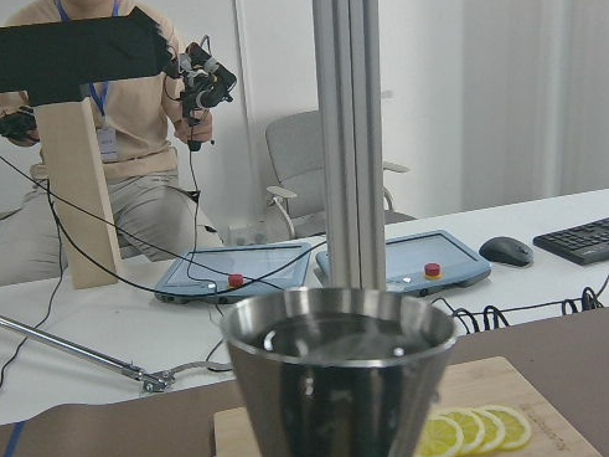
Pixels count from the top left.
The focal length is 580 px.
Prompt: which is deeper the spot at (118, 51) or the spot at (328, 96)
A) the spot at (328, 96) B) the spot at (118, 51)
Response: B) the spot at (118, 51)

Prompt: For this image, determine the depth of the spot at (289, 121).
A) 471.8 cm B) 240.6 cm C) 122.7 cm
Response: B) 240.6 cm

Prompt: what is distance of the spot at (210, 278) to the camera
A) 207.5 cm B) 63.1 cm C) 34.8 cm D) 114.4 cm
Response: D) 114.4 cm

